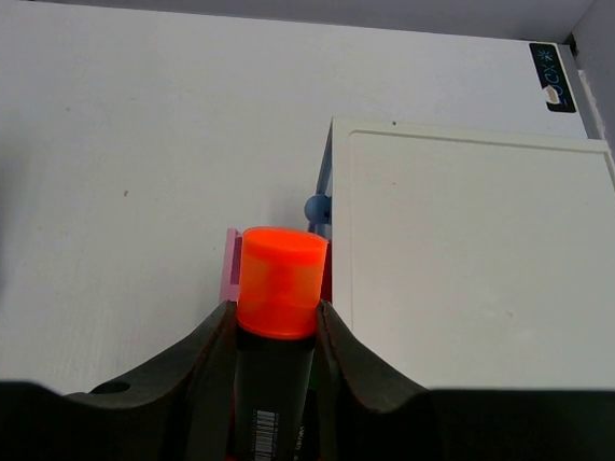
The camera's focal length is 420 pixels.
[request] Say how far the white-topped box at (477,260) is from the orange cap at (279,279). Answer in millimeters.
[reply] Looks like 136 millimeters.
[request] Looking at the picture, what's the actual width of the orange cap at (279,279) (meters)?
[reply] roughly 0.025 meters
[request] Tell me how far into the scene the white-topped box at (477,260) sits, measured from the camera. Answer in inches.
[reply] Close to 8.6 inches.
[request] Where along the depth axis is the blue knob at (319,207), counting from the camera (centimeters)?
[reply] Depth: 26.1 centimeters.
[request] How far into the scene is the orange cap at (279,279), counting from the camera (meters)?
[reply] Approximately 0.125 meters.
